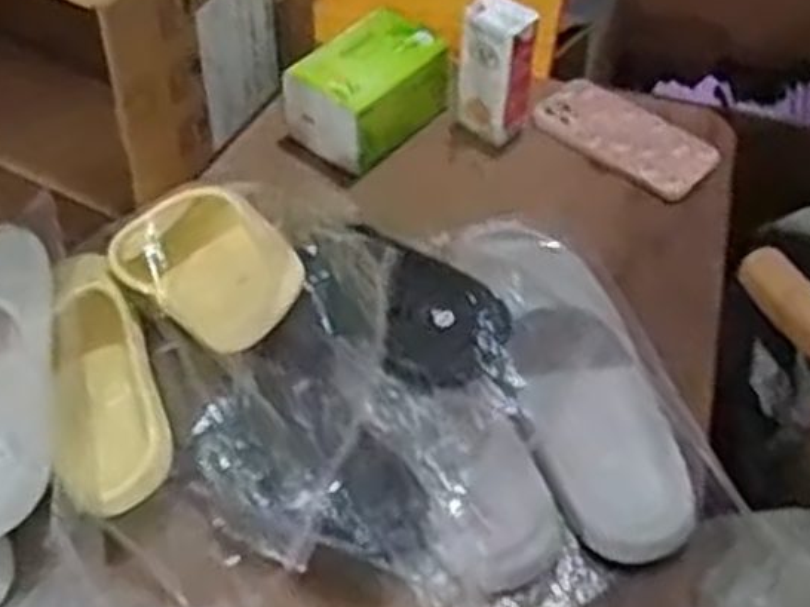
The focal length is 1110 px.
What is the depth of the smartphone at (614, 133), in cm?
102.1
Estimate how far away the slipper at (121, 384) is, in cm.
78.3
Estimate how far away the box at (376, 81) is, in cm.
101.9
